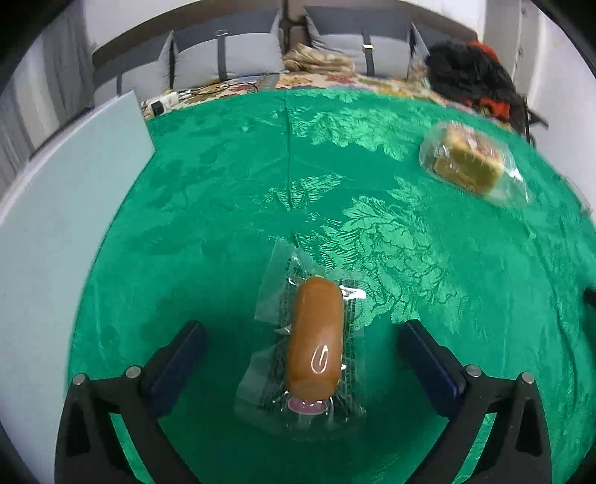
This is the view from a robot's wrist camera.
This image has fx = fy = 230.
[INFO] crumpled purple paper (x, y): No crumpled purple paper in view.
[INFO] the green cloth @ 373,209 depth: 16.5 centimetres.
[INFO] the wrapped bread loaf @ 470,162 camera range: 16.0 centimetres.
